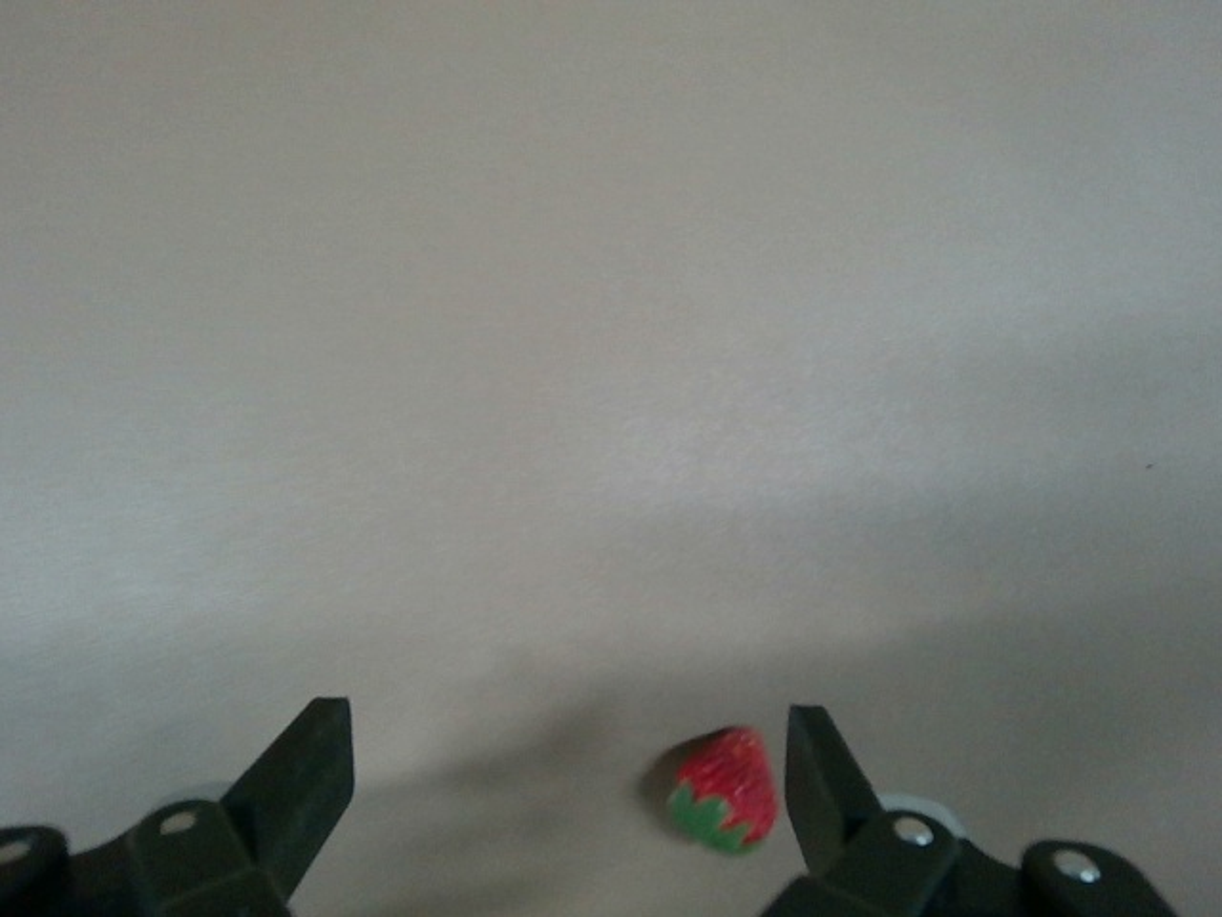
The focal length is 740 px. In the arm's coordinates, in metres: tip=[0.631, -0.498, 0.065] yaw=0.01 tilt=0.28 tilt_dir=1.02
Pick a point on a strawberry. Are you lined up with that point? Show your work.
Strawberry: pixel (722, 801)
Going straight down, the gripper lands at: (552, 698)
Error right in the image ≈ 0.049 m
Error up in the image ≈ -0.029 m
Image right, in the arm's axes = (cos(yaw), sin(yaw)) = (cos(0.01), sin(0.01)) = (1.000, 0.010)
Image up, in the arm's axes = (-sin(yaw), cos(yaw)) = (-0.010, 1.000)
Move = error right × image right + error up × image up = 0.049 × (1.000, 0.010) + (-0.029) × (-0.010, 1.000) = (0.049, -0.029) m
Goal = tip + move = (0.631, -0.498) + (0.049, -0.029) = (0.680, -0.527) m
Distance to move = √(0.049² + (-0.029)²) = 0.057 m
Lined up (within 0.02 m)? 0.057 ≥ 0.02, so no
